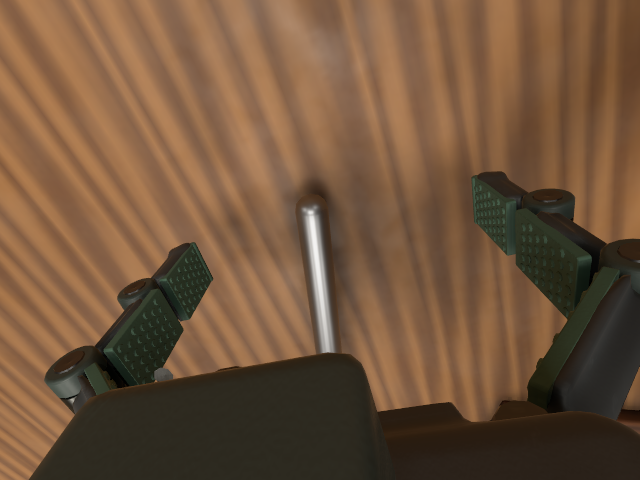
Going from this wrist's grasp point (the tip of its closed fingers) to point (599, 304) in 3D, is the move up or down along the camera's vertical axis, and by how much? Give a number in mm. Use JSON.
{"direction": "down", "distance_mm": 19}

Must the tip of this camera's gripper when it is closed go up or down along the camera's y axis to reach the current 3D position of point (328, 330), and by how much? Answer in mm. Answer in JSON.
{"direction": "down", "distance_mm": 77}

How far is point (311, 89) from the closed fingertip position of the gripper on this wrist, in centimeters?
9.7

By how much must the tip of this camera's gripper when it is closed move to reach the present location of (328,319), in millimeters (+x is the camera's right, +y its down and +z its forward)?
(1, 67, 97)

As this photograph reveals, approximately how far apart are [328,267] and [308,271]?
0.015 metres

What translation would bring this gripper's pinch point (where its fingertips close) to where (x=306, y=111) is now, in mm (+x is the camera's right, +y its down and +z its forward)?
(-14, -77, 44)

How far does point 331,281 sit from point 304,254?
0.031 meters

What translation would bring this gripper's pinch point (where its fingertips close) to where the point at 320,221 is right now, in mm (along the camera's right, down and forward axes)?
(-5, -8, 56)

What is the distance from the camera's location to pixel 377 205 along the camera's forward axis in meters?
0.247

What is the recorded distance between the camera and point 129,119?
8.53 inches

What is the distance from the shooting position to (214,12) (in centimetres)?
19.0

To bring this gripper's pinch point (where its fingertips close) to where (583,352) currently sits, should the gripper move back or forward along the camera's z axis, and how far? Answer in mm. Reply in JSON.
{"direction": "back", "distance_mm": 104}

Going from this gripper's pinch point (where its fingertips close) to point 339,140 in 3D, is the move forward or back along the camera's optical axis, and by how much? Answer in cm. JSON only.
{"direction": "forward", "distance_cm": 5.2}

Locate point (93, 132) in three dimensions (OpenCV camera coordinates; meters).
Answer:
(-0.146, -0.069, 0.220)

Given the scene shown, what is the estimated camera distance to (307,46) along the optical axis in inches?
7.82

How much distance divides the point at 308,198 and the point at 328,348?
131mm

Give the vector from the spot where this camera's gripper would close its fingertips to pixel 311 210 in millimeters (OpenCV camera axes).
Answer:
(-11, -15, 52)

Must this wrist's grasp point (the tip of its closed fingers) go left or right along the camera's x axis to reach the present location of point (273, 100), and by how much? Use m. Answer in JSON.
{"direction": "left", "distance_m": 0.034}

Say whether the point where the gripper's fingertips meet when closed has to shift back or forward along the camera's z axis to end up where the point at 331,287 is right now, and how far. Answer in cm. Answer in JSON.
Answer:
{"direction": "forward", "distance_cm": 8.5}

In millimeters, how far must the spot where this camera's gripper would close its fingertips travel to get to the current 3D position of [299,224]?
64
